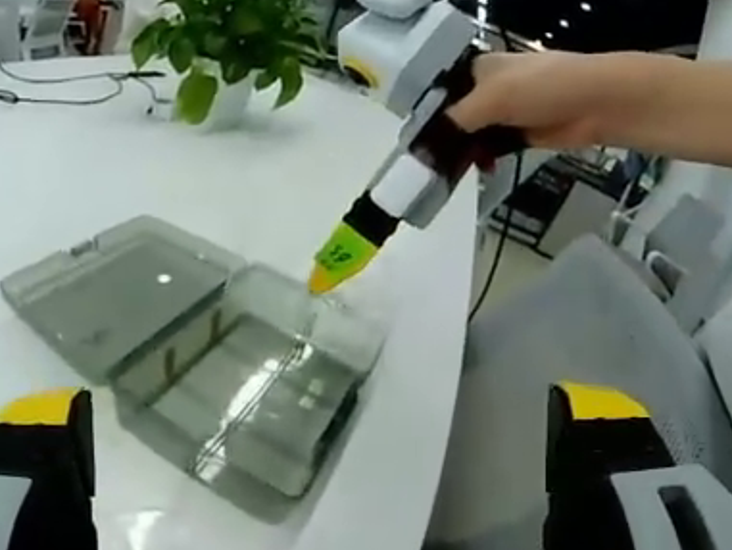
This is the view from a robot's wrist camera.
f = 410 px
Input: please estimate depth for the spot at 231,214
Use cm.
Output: ~44.1 centimetres
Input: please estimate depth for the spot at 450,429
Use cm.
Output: ~31.9 centimetres
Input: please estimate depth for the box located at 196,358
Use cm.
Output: ~25.9 centimetres
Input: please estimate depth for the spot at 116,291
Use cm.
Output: ~24.6 centimetres
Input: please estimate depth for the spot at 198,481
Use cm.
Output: ~19.1 centimetres
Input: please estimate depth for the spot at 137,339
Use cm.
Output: ~21.9 centimetres
